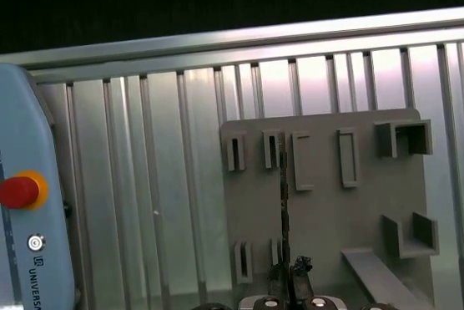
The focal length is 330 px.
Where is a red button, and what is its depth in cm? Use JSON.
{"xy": [19, 190], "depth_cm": 28.7}
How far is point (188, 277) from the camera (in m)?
0.35
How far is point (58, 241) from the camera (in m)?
0.31
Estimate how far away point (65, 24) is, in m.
1.13
